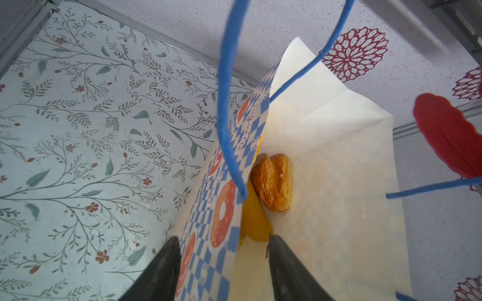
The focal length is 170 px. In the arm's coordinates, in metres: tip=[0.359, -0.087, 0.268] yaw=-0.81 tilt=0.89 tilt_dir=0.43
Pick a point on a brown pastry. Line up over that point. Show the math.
Brown pastry: at (272, 179)
Going straight down, the gripper lands at: (225, 246)
Gap right in the picture: about 0.160 m
Gap up in the picture: about 0.077 m
Picture right, in the arm's axes = (cos(yaw), sin(yaw)) = (cos(-0.81), sin(-0.81)) = (0.689, -0.724)
Picture up, in the arm's axes = (-sin(yaw), cos(yaw)) = (0.724, 0.689)
Move = gap right * picture right + gap up * picture up = 0.160 * (0.689, -0.724) + 0.077 * (0.724, 0.689) = (0.166, -0.063) m
New position = tip + move = (0.359, -0.087) + (0.166, -0.063) = (0.525, -0.150) m
Length of the move = sqrt(0.166^2 + (-0.063)^2) = 0.178 m
Lined up before the move (within 0.02 m)? 0.178 >= 0.02, so no
